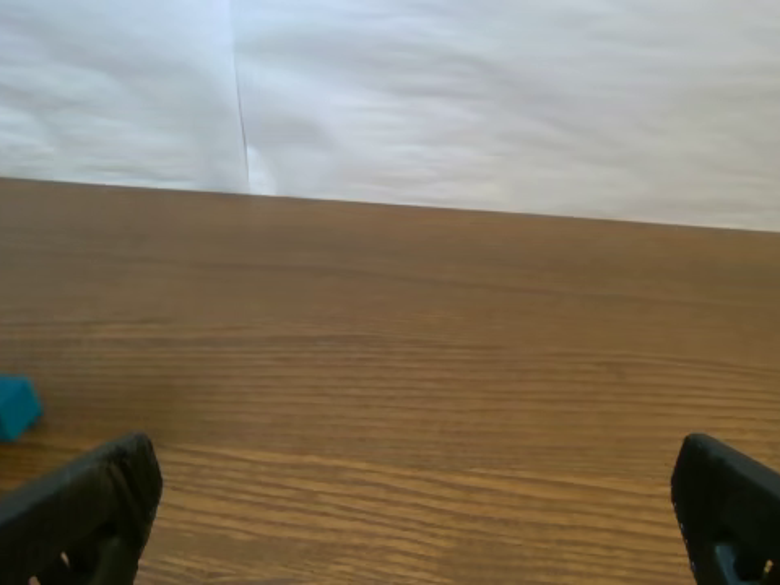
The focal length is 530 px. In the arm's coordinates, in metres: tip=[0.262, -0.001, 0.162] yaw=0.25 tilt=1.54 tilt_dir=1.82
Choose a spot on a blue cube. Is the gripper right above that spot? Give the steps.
Blue cube: at (0, 407)
Spot straight below the gripper: below the picture
Offset right in the picture ~ -0.235 m
Offset up in the picture ~ 0.154 m
Picture right, in the arm's axes = (cos(yaw), sin(yaw)) = (cos(0.25), sin(0.25)) = (0.969, 0.247)
Picture up, in the arm's axes = (-sin(yaw), cos(yaw)) = (-0.247, 0.969)
Move = offset right * picture right + offset up * picture up = -0.235 * (0.969, 0.247) + 0.154 * (-0.247, 0.969) = (-0.266, 0.091) m
Target = tip + move = (0.262, -0.001) + (-0.266, 0.091) = (-0.004, 0.090) m
Length of the move = sqrt((-0.266)**2 + 0.091**2) = 0.281 m
Lined up (within 0.02 m)? 0.281 >= 0.02, so no
